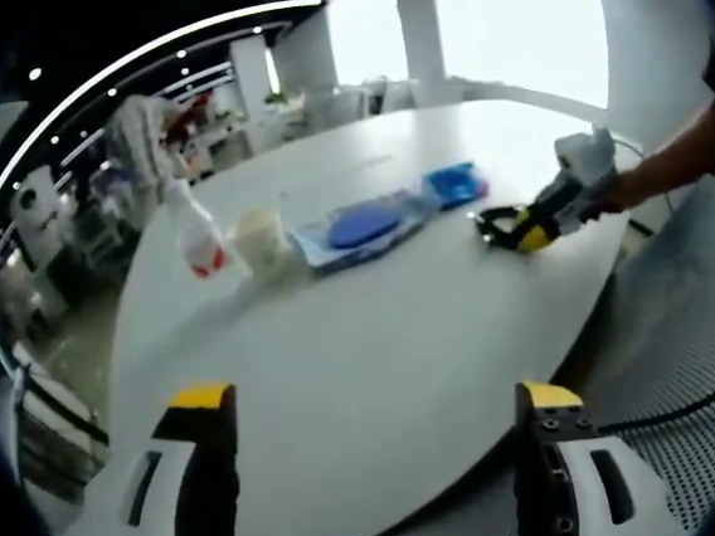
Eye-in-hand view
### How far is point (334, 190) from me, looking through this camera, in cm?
I'd say 55.2cm.

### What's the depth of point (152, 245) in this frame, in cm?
56.6cm from the camera.

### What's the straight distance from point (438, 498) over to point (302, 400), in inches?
~5.8in

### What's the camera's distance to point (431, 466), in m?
Somewhere near 0.157m.

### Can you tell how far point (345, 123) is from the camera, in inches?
70.4in from the camera.

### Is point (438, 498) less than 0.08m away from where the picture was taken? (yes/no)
No.

